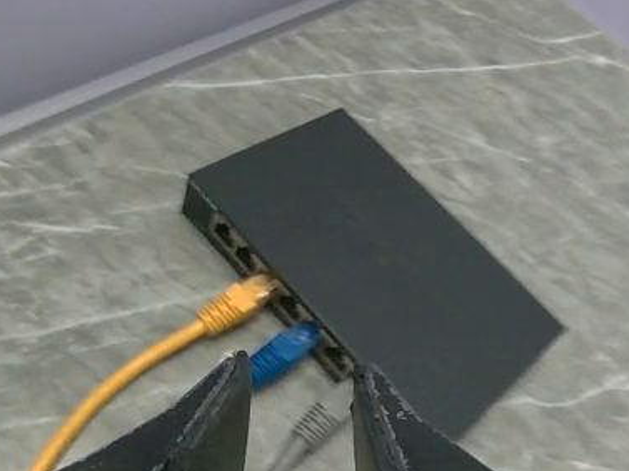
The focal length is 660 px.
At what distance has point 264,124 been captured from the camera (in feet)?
1.175

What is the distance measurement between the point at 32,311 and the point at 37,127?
0.113m

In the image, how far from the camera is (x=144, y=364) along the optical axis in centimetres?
24.7

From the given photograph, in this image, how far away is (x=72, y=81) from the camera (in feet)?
1.217

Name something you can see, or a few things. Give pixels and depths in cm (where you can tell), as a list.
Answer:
- flat black switch [381, 261]: 29.2 cm
- grey cable plug [317, 421]

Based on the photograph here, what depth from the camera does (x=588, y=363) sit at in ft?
1.066

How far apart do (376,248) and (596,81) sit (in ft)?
0.999

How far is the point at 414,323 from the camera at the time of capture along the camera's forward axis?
277mm

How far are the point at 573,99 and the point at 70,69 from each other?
0.337 m

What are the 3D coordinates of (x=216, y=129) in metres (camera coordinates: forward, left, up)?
(0.345, 0.051, 0.054)

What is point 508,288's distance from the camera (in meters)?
0.305

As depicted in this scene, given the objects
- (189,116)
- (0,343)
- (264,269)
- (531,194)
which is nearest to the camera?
(0,343)

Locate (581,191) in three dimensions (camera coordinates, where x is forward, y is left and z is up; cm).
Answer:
(41.1, -16.8, 2.7)

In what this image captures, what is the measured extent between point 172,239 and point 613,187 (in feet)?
0.953

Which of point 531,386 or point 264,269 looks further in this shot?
point 531,386

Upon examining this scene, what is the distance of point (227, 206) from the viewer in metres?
0.283

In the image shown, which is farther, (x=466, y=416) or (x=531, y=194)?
(x=531, y=194)

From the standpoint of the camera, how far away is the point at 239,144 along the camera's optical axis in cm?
34.3
